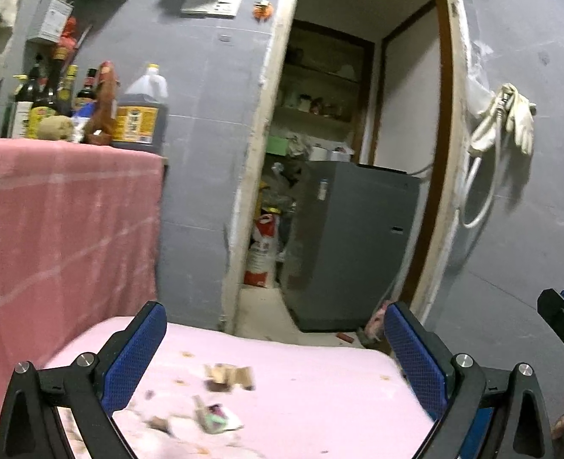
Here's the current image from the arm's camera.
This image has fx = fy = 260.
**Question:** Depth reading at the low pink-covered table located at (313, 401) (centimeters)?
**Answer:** around 25.6 cm

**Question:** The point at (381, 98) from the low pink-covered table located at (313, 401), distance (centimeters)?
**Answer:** around 203.2 cm

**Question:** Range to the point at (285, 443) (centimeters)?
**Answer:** around 19.1 cm

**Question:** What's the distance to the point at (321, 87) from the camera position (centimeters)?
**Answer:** around 186.7 cm

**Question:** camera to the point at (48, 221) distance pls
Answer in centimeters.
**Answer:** around 19.8 cm

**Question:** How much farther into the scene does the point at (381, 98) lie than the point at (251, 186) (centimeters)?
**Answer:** around 101.9 cm

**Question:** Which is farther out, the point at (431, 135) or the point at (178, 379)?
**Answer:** the point at (431, 135)

